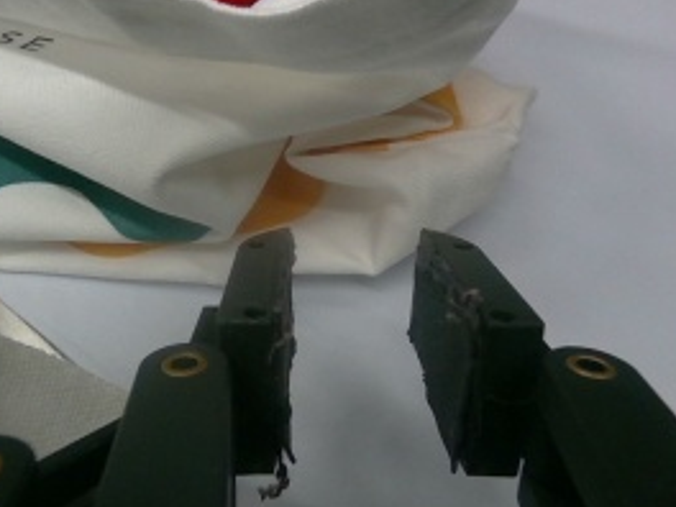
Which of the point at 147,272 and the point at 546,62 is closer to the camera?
the point at 147,272

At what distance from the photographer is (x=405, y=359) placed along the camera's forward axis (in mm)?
170

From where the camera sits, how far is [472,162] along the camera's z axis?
168 millimetres

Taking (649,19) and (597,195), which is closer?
(597,195)

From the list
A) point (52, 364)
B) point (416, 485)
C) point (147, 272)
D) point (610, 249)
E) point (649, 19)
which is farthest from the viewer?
point (649, 19)

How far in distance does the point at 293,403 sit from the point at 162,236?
0.202ft

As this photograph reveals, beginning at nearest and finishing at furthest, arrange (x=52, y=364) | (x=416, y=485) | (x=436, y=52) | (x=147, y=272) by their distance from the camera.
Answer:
(x=52, y=364) < (x=436, y=52) < (x=416, y=485) < (x=147, y=272)

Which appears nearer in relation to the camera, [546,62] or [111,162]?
[111,162]

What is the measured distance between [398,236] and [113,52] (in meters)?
0.095

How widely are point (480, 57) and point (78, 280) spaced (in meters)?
0.209

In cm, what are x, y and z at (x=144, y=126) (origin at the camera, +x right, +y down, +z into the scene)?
(-4.6, -3.0, 12.9)

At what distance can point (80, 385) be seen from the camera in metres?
0.077

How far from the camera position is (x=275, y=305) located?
79 mm

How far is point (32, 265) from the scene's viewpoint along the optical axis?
0.178 meters

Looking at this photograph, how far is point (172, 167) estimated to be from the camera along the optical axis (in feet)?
0.419

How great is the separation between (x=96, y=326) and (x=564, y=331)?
0.487 feet

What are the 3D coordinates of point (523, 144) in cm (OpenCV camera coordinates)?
(7.6, -4.5, 23.4)

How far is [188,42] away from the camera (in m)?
0.109

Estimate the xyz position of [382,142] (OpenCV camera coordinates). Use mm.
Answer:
(13, -34, 173)

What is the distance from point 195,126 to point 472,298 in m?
0.079

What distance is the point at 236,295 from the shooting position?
0.083 m

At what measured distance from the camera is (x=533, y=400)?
78 millimetres

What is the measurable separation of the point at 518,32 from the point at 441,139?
154 mm
